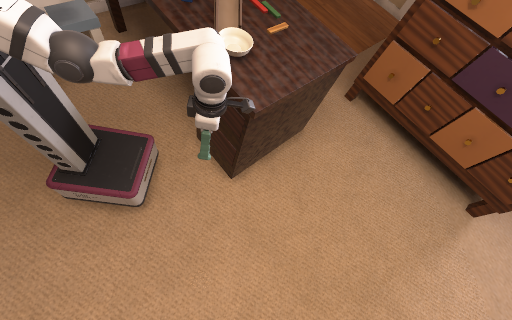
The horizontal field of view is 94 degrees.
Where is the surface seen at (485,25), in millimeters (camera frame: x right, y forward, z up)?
(1208, 1267, 708)

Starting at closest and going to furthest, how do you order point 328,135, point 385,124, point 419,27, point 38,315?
1. point 38,315
2. point 419,27
3. point 328,135
4. point 385,124

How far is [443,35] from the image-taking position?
141.7 cm

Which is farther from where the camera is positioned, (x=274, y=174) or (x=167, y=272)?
(x=274, y=174)

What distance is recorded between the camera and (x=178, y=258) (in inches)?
52.90

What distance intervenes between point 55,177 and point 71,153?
8.27 inches

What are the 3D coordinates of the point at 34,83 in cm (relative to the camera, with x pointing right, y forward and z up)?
(-75.2, 81.7, 26.0)

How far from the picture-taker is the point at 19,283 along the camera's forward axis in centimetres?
115.8

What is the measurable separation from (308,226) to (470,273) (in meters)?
1.197

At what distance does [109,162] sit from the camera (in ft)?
4.136

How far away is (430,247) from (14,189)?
2.628m

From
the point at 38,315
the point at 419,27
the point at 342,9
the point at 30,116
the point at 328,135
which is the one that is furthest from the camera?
the point at 342,9

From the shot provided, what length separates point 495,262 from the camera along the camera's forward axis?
5.731ft

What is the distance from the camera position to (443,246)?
171.8 centimetres

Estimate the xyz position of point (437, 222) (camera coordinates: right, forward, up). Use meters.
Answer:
(1.356, 1.798, -0.467)

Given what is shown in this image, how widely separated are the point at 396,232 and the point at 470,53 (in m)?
1.184

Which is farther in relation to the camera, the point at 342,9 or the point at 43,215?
the point at 342,9

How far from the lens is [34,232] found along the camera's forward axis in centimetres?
126.1

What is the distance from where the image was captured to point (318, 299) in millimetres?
1396

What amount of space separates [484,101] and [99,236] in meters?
2.346

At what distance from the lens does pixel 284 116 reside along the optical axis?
1.321 meters

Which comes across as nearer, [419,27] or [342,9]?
[419,27]

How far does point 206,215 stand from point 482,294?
1.915 metres
